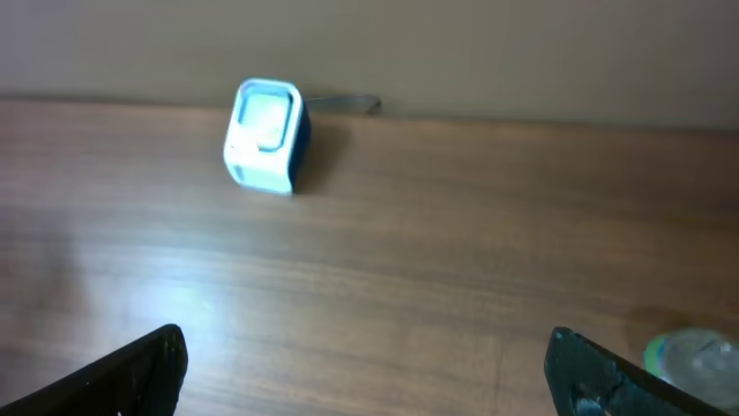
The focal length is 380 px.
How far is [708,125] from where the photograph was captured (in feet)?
1.602

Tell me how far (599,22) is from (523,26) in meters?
0.075

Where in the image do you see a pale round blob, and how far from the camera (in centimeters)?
[692, 349], 35.4 centimeters

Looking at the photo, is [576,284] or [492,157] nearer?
[576,284]

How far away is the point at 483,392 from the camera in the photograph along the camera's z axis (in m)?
0.384

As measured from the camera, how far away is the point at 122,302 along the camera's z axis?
1.545ft

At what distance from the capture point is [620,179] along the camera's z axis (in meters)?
0.474

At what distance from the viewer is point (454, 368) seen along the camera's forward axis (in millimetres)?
398

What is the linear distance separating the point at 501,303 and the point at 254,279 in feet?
0.972

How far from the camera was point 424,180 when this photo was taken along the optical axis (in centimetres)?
50.3

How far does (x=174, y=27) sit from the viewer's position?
1.581 ft

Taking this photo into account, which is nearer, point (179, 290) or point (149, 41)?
point (179, 290)

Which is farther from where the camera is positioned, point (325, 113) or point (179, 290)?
point (325, 113)

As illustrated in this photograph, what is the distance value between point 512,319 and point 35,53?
2.537 ft

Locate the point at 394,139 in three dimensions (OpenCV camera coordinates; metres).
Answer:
(0.041, -0.097, 0.539)

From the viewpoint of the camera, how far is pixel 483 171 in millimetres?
500

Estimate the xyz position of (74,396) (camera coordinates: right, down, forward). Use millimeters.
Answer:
(-47, 31, 60)

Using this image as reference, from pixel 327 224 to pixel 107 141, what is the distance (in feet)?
1.313
